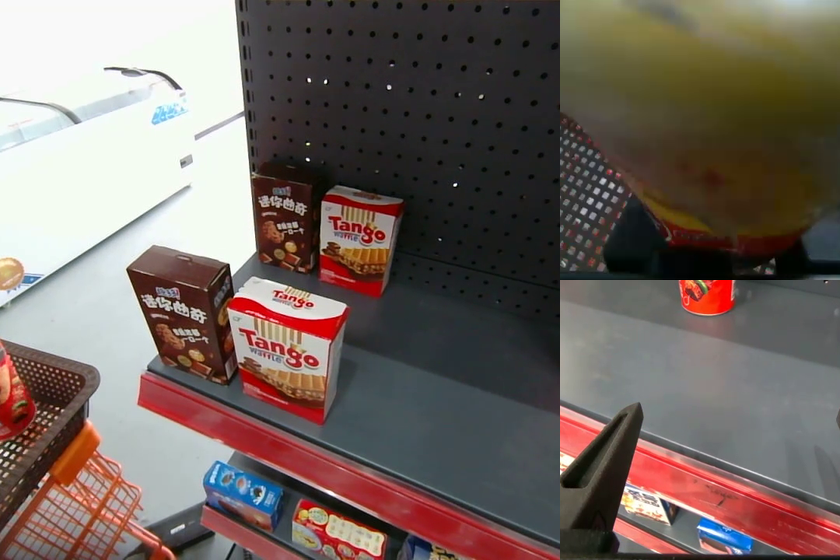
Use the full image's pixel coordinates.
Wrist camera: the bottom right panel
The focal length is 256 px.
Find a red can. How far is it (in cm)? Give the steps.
Location: (708, 296)
Edges: (680, 297), (733, 297)
Apparent size = 733 - 680 = 53 px
Real size ≈ 7.1 cm
Depth = focal length * real size / apparent size = 256 * 7.1 / 53 = 34.3 cm
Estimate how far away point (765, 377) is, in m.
0.270
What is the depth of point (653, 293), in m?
0.377
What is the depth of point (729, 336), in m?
0.314
